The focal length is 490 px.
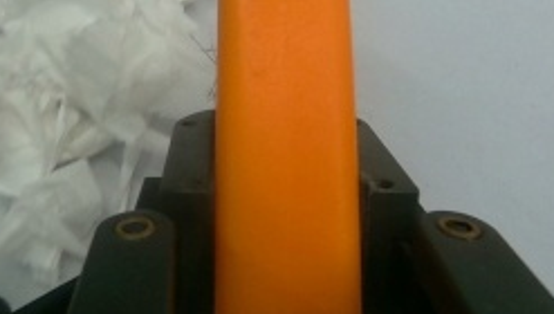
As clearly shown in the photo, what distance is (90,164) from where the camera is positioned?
199 mm

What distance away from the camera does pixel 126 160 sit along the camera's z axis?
0.651 feet

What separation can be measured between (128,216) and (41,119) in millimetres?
125

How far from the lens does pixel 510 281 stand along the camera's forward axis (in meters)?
0.07

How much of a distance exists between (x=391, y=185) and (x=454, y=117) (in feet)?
0.52

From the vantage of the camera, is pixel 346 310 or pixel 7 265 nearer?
pixel 346 310

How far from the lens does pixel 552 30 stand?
24.8 centimetres

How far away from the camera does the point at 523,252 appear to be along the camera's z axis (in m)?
0.21

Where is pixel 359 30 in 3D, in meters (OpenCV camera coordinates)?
(0.039, -0.061, 0.237)

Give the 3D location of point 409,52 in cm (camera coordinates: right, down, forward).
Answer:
(6.2, -5.0, 23.6)

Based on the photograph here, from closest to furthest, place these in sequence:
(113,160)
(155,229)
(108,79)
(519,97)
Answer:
(155,229) < (108,79) < (113,160) < (519,97)

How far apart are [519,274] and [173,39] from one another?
0.14m

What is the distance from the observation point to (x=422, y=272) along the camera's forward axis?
0.07 m

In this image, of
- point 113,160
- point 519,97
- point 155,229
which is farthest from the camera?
point 519,97

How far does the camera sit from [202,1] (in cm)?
23.3

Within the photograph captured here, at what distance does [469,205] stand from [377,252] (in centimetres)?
14.7

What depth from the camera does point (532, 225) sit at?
0.706 ft

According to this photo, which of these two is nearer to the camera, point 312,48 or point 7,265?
point 312,48

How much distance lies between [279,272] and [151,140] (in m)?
0.13

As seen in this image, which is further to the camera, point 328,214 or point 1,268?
point 1,268

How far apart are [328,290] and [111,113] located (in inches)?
5.08

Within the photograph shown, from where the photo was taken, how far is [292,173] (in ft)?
0.25

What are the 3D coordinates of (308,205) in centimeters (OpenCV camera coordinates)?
(0.4, 0.7, 7.5)
